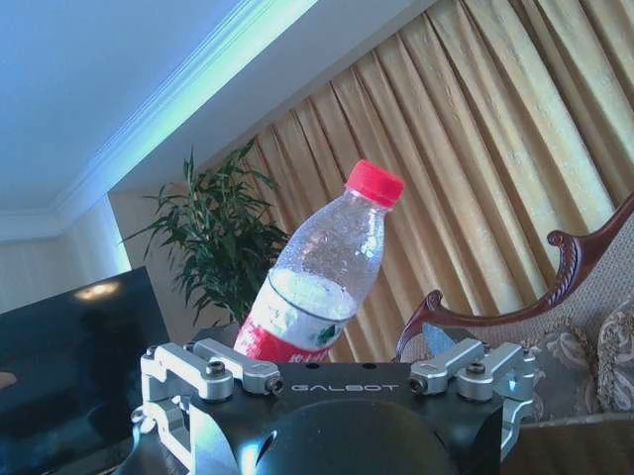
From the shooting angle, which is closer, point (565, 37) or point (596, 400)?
point (596, 400)

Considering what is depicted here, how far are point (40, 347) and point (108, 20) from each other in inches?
68.21

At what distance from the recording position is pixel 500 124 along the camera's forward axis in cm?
204.6

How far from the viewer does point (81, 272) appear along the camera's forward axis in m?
3.031

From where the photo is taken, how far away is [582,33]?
72.40 inches

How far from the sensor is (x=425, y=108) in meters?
2.255

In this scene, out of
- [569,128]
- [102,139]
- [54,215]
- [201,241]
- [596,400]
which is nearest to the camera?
[596,400]

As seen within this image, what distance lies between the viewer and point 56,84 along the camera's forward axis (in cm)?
195.4

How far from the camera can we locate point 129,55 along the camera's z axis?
1.960 metres

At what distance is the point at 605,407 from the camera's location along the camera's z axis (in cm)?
122.1

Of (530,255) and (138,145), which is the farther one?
(138,145)

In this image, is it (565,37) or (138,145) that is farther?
(138,145)

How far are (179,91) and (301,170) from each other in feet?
3.111

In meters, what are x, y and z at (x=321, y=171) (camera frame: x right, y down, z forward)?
(0.057, -0.473, 2.678)

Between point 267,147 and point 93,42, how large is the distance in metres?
1.326

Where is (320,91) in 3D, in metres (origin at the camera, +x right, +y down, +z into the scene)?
(0.049, -1.007, 2.618)

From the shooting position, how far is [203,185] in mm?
2650

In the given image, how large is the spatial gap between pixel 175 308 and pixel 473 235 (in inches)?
81.86

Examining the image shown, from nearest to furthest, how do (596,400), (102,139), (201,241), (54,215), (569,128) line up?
(596,400) < (569,128) < (201,241) < (102,139) < (54,215)

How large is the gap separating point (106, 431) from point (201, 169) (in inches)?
74.36

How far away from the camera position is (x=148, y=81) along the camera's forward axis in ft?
7.207

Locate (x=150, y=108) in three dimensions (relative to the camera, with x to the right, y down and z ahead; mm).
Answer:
(-999, -809, 2359)

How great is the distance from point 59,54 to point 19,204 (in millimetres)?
1659
